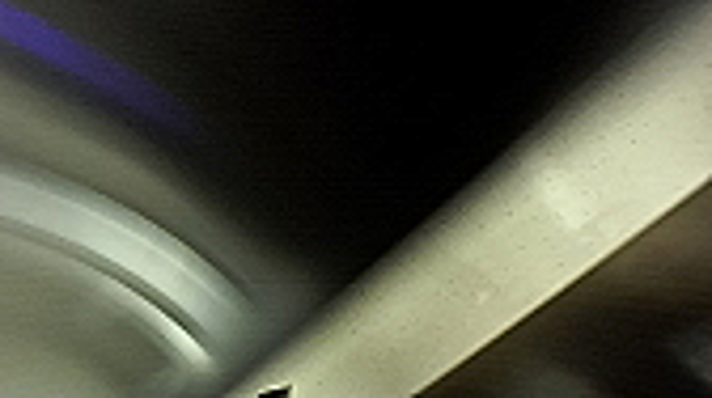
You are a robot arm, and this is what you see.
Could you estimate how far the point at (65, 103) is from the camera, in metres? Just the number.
0.162
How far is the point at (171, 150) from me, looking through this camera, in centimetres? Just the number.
17.8
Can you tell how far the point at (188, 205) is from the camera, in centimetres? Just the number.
19.9
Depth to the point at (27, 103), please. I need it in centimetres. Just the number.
15.9
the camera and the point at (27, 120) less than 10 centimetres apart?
nope
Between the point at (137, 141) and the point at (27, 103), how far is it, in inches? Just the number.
1.7
